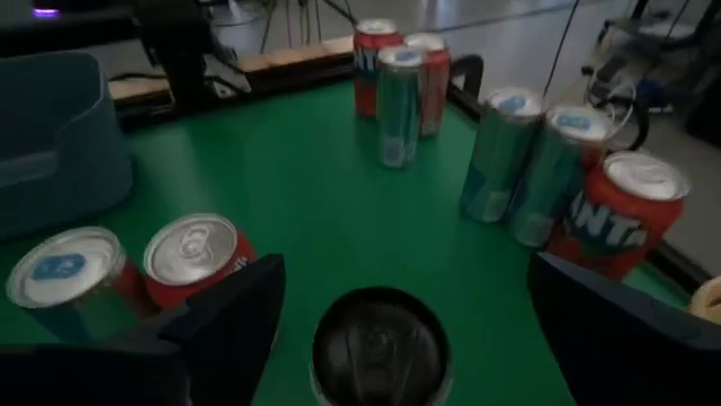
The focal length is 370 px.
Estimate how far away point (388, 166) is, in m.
0.464
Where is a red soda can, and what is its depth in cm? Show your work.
Position in the image: (426, 41)
Endpoints: (425, 33), (440, 128)
Span in the image = sqrt((440 - 425)**2 + (128 - 33)**2) = 96 px
True span ~ 12.3 cm
Distance = focal length * true span / span in the image = 370 * 12.3 / 96 = 47.4 cm
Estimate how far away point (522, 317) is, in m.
0.322
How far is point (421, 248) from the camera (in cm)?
37.7
